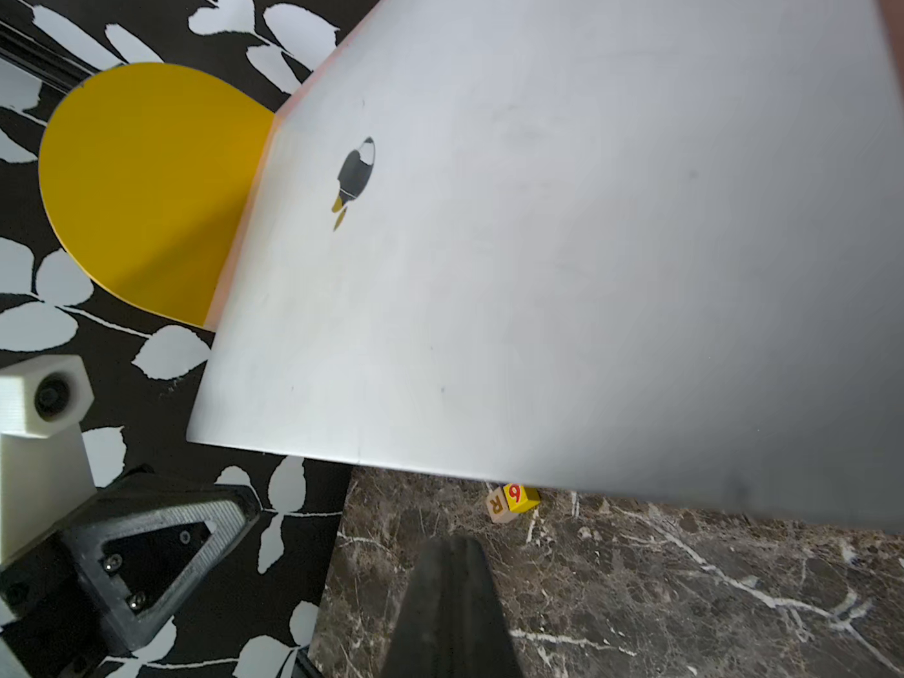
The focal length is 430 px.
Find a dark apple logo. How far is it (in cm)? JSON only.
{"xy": [358, 163], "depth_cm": 19.0}
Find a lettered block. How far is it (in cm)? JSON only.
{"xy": [500, 513], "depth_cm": 54.1}
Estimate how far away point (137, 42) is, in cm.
53.4
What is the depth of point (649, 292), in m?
0.074
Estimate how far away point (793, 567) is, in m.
0.358
